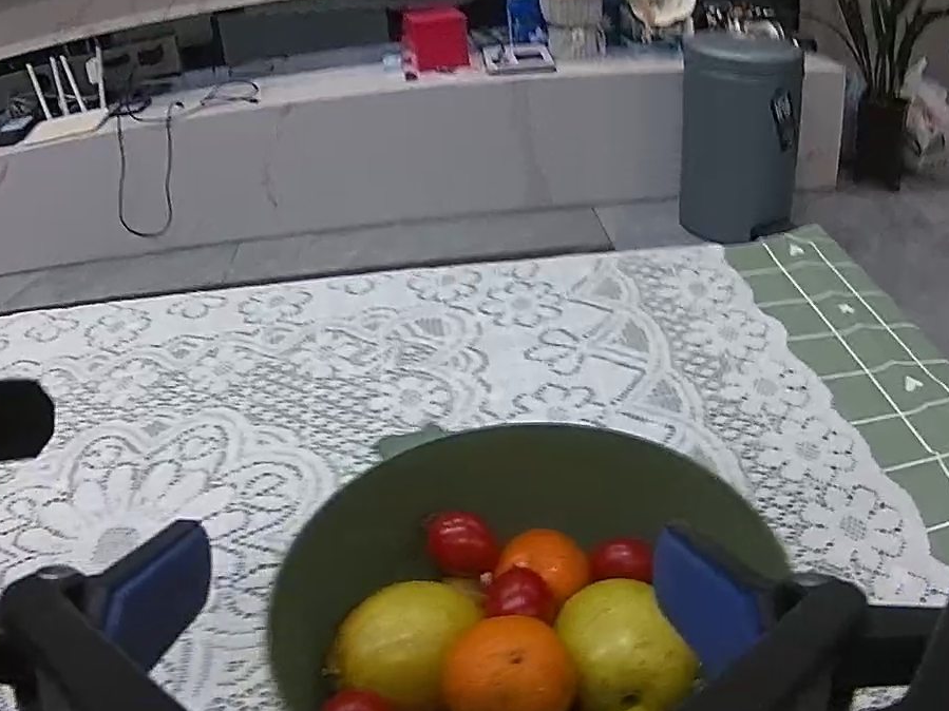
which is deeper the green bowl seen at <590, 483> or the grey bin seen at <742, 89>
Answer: The grey bin
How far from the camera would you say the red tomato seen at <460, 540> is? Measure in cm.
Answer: 34.2 cm
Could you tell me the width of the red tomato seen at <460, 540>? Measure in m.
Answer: 0.031 m
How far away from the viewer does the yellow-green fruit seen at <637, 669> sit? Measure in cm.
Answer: 27.0 cm
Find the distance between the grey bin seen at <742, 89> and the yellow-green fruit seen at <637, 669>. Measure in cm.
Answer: 133.7 cm
